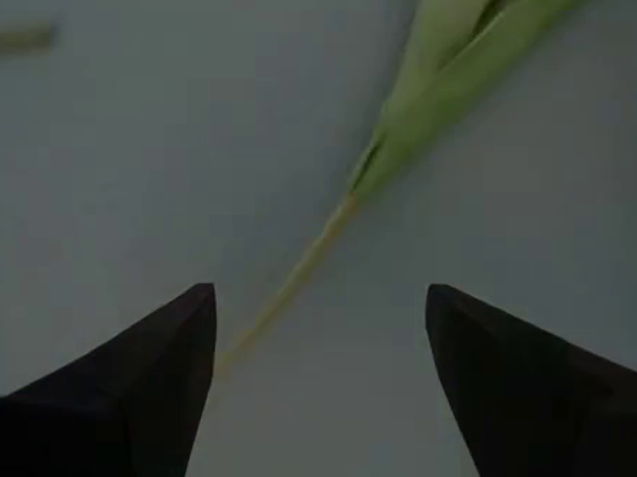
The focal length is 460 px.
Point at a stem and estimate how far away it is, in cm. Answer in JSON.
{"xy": [280, 301], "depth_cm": 15.1}
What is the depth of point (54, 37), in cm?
15.4
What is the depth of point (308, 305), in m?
0.15
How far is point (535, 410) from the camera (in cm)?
6.8
